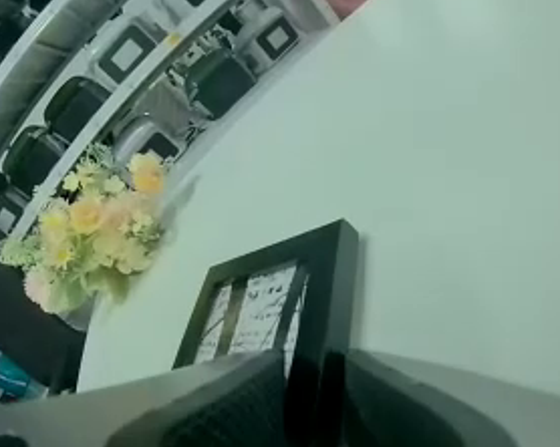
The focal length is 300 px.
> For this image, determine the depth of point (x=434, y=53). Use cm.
about 20.4 cm
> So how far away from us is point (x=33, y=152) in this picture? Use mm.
about 1157 mm
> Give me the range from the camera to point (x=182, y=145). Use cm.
about 139.1 cm
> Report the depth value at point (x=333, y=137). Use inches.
about 9.1 in
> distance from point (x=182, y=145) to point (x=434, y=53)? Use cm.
about 134.3 cm
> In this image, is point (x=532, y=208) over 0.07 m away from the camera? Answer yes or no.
yes
